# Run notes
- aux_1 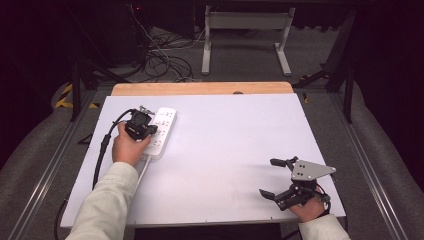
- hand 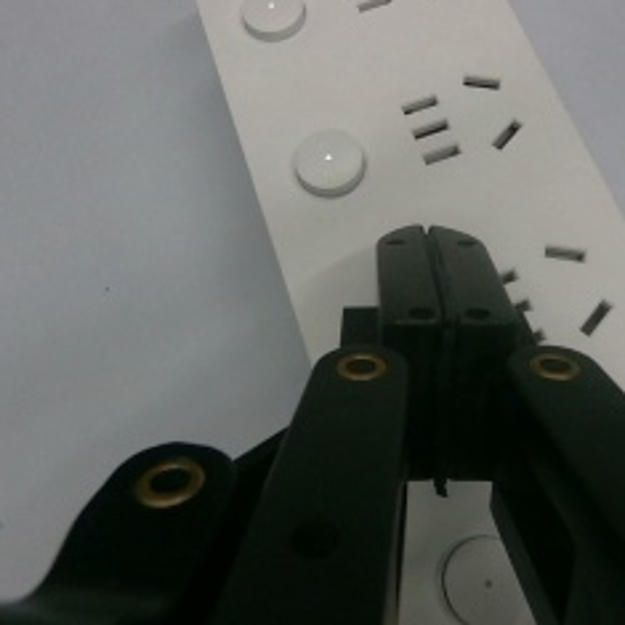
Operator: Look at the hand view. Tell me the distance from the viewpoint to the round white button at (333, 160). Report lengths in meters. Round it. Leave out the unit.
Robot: 0.12
